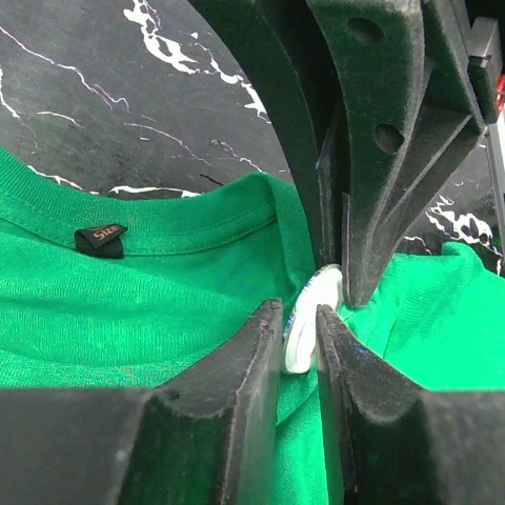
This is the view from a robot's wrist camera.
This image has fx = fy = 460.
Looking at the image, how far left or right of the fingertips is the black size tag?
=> 7.5 centimeters to the left
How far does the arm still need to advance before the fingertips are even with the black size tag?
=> 3.1 centimeters
